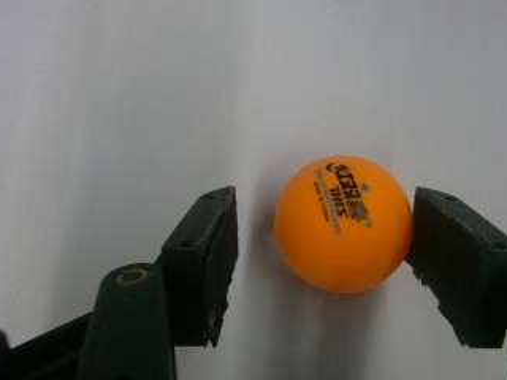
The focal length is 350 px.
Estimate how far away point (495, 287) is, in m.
0.067
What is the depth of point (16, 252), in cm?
12.4
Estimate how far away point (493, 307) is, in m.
0.068
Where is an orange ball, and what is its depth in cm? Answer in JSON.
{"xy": [343, 222], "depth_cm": 8.5}
